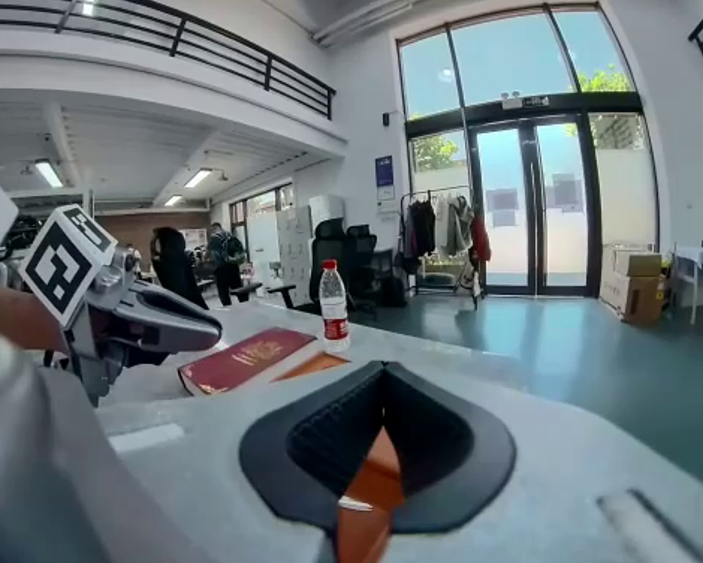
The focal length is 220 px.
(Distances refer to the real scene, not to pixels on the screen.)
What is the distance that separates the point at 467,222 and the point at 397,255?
112.1cm

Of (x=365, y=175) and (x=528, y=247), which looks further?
(x=365, y=175)

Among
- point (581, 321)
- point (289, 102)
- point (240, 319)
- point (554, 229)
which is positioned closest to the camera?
point (240, 319)

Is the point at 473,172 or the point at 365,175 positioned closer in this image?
the point at 473,172

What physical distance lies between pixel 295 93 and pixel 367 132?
1.310 metres

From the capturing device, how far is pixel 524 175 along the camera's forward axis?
2.184 metres

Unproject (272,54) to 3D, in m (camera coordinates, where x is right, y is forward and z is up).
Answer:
(-1.267, 2.235, 3.113)

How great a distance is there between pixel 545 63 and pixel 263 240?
6.427 m

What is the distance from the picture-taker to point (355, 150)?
3295 millimetres

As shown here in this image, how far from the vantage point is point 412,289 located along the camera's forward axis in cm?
330.9

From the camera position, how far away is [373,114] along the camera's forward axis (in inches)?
117.01

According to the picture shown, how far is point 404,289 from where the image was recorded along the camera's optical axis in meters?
2.943

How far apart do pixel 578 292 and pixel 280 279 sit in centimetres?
531.5

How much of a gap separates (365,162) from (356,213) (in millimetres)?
828

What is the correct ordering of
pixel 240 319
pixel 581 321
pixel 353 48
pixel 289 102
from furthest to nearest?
pixel 353 48, pixel 289 102, pixel 581 321, pixel 240 319

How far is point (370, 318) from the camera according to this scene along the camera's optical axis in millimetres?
2624

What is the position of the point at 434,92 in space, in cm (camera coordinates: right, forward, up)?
(118.4, 255.9, 287.5)

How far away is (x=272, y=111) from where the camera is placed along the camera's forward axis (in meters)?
2.347

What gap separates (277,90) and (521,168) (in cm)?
359.2

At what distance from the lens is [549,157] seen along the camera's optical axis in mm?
1925

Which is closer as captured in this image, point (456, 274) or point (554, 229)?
point (554, 229)

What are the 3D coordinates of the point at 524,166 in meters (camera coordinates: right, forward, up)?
(2.215, 2.153, 1.452)

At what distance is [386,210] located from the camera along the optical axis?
3194 millimetres
